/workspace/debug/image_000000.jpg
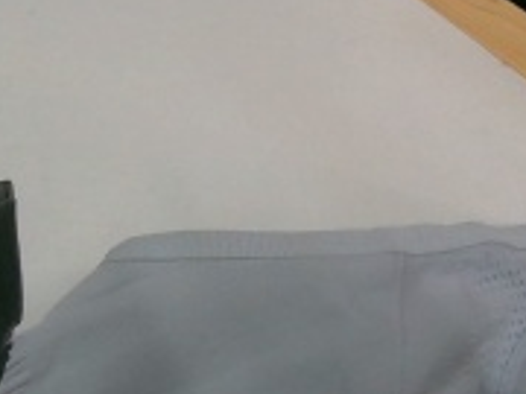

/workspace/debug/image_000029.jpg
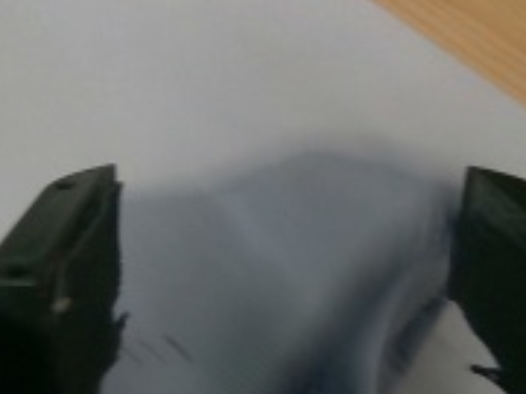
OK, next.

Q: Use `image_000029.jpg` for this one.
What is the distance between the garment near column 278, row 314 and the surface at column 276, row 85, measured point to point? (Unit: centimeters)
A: 9.3
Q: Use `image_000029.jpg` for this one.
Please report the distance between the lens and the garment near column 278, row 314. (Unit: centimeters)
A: 19.0
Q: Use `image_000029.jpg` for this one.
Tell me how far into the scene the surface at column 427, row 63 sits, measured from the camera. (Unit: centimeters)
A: 24.6
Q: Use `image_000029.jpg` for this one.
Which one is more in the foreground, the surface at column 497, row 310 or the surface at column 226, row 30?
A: surface at column 497, row 310
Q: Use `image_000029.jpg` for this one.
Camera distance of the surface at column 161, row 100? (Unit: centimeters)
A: 23.9
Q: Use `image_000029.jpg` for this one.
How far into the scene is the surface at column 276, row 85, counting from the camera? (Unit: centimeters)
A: 24.1
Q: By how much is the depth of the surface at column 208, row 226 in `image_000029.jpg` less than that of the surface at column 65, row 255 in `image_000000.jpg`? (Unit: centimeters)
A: 3.8
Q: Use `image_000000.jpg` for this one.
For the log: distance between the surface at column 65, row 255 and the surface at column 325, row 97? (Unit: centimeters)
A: 16.3
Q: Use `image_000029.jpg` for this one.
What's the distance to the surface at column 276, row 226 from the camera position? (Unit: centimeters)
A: 21.0
